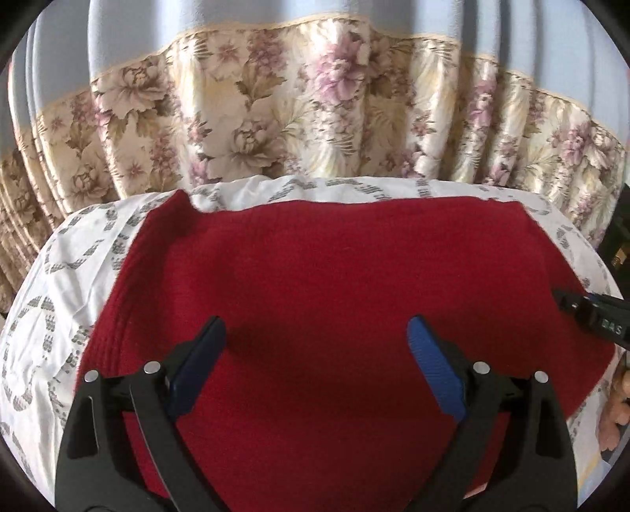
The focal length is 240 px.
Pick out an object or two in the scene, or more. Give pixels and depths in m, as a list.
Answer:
- floral curtain (315, 117): 0.368 m

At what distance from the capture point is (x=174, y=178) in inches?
19.64

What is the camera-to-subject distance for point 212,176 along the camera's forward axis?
1.330ft

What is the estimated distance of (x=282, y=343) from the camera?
0.375 ft

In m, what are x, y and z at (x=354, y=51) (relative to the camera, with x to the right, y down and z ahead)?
(0.060, -0.306, 0.272)

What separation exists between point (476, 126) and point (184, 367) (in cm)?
55.0

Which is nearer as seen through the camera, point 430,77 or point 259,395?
point 259,395

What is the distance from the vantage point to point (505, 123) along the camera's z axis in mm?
353

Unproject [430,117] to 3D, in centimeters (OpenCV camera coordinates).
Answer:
(20.8, -24.4, 35.6)

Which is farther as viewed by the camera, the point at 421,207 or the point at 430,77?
the point at 430,77

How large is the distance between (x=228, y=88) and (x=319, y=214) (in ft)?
1.07

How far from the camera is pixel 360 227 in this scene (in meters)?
0.17

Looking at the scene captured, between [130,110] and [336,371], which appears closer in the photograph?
[336,371]

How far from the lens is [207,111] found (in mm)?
328

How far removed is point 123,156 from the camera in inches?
14.70

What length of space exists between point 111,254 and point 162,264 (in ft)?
0.49

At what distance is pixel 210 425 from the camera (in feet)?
0.28

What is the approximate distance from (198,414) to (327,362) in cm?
7.1
